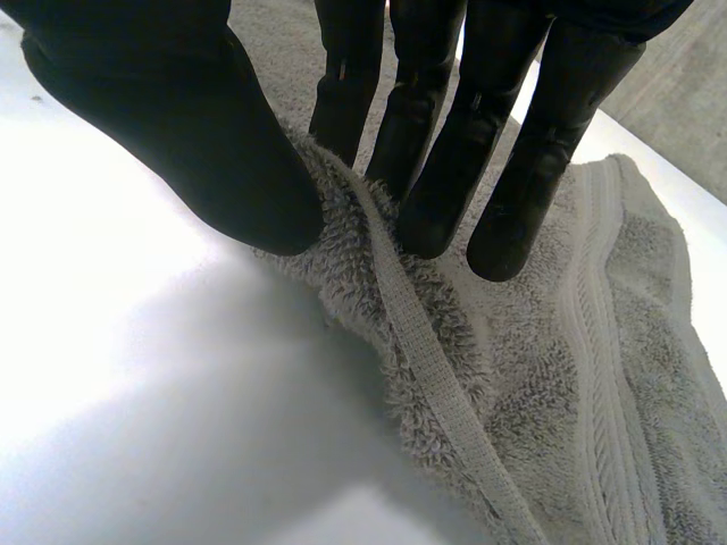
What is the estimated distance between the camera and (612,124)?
617 mm

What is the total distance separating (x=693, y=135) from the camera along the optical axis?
0.57 metres

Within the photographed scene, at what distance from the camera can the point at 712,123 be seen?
0.55 meters

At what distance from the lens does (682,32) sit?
1.832 feet

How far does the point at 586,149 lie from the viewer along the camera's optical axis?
0.52 metres

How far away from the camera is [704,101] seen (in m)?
0.56

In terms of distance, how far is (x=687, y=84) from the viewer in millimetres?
564

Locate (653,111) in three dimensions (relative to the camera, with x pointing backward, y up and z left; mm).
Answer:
(-597, 212, -396)

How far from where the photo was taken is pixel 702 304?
0.39 m

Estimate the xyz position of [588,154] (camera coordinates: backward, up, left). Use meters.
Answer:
(-0.511, 0.131, -0.264)

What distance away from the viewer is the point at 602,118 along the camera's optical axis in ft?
2.03
